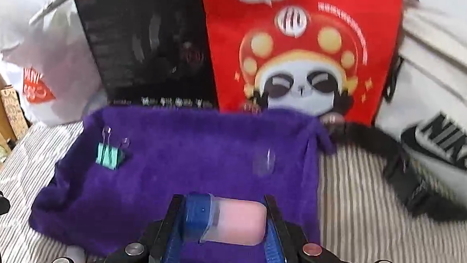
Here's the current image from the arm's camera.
(1) Need the blue cap's length. Answer in cm. Digits only.
Solution: 2.0
